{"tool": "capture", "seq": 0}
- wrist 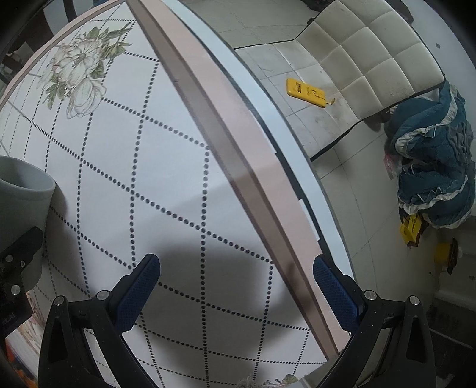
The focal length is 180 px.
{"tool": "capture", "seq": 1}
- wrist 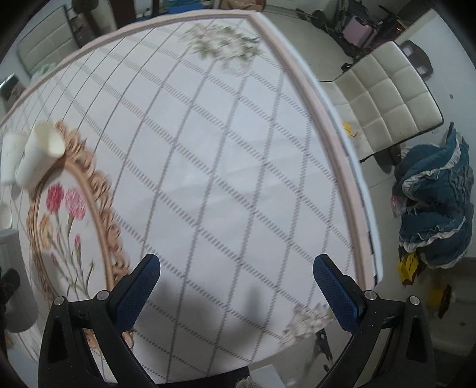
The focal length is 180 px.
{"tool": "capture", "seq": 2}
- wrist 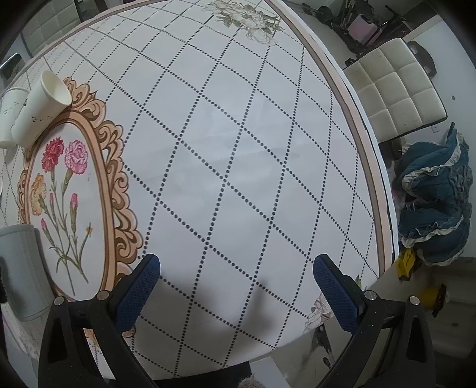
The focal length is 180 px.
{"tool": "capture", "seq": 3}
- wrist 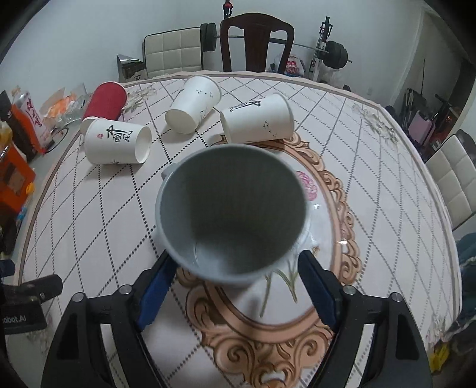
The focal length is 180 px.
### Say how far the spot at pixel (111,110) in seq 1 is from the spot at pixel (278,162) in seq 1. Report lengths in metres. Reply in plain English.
Roughly 0.251 m.

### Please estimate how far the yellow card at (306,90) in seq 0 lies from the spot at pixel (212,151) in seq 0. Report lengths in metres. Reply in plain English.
They're about 0.511 m apart.

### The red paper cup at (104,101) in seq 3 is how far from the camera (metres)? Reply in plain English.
Estimated at 0.239 m.

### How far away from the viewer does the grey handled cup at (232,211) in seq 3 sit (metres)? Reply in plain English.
I'd estimate 0.150 m.

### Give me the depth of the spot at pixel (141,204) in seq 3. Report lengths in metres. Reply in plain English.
The depth is 0.201 m.

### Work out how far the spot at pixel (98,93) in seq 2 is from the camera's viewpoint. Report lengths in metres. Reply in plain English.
0.150 m from the camera.

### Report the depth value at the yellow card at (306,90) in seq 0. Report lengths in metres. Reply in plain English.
I'd say 0.465 m.

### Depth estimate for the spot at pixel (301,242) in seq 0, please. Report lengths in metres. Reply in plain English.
Around 0.147 m.

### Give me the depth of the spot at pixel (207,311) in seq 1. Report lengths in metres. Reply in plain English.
0.193 m.

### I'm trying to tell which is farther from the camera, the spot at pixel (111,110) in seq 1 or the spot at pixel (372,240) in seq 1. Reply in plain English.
Looks like the spot at pixel (372,240) in seq 1.

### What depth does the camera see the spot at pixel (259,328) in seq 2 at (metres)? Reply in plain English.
Roughly 0.174 m.

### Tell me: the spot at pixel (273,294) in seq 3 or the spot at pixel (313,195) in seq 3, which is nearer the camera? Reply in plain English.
The spot at pixel (273,294) in seq 3, I think.

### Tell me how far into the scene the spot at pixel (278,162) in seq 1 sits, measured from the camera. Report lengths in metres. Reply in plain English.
About 0.229 m from the camera.

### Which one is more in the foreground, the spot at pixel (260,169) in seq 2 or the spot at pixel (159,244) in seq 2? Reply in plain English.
The spot at pixel (159,244) in seq 2 is nearer the lens.

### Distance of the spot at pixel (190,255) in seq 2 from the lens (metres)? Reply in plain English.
Looks like 0.166 m.

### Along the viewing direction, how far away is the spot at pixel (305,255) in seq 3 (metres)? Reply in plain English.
Maybe 0.099 m.

